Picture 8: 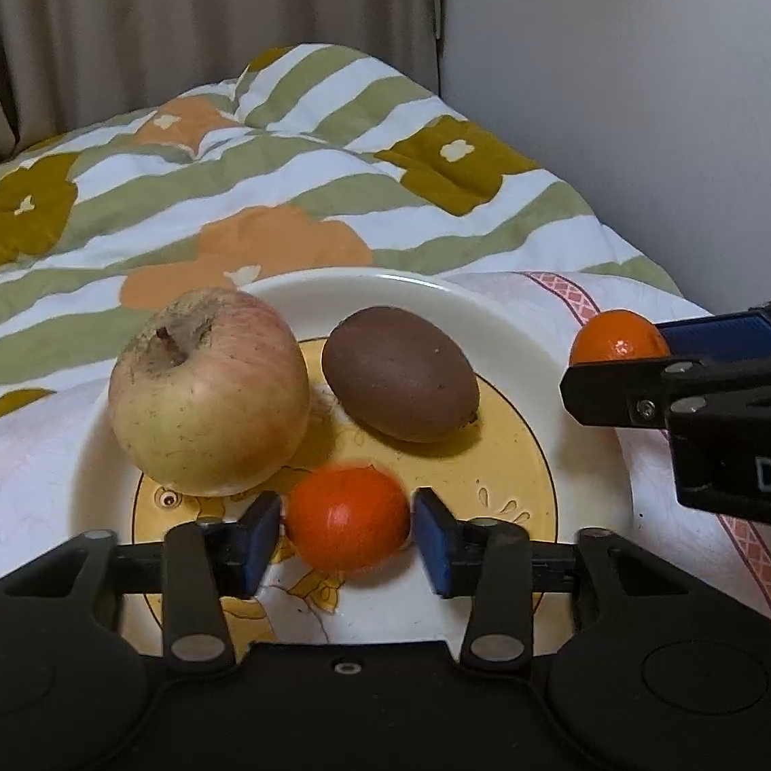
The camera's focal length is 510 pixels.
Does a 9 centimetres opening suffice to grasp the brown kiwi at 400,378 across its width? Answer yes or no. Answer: Yes
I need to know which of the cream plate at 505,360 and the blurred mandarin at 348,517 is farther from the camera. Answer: The cream plate
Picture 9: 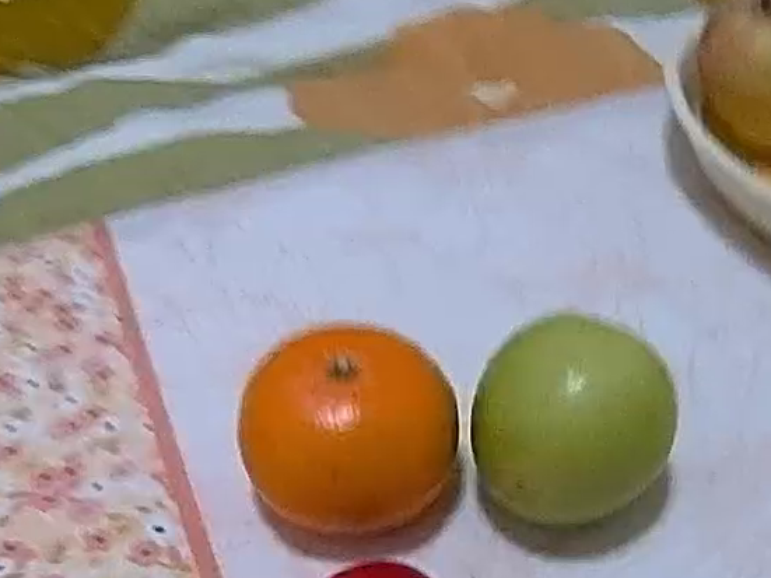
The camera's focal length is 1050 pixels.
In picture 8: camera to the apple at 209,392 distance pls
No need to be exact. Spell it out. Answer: Fifteen centimetres
